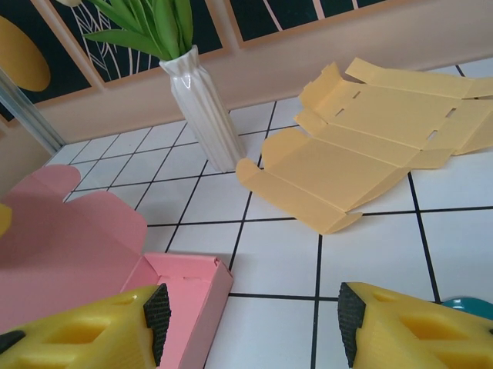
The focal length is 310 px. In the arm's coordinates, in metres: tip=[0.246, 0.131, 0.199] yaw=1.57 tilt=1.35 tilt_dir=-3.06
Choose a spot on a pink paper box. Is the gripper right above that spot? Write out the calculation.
Pink paper box: at (71, 254)
Going straight down, the gripper lands: below the picture
Offset right in the picture ≈ -0.218 m
Offset up in the picture ≈ 0.136 m
Picture right, in the arm's axes = (cos(yaw), sin(yaw)) = (cos(1.57), sin(1.57)) = (0.001, 1.000)
Picture up, in the arm's axes = (-sin(yaw), cos(yaw)) = (-1.000, 0.001)
Move = offset right * picture right + offset up * picture up = -0.218 * (0.001, 1.000) + 0.136 * (-1.000, 0.001) = (-0.136, -0.218) m
Target = tip + move = (0.246, 0.131) + (-0.136, -0.218) = (0.110, -0.087) m
Length of the move = sqrt((-0.136)^2 + (-0.218)^2) = 0.257 m
Lined up (within 0.02 m)? 0.257 >= 0.02, so no
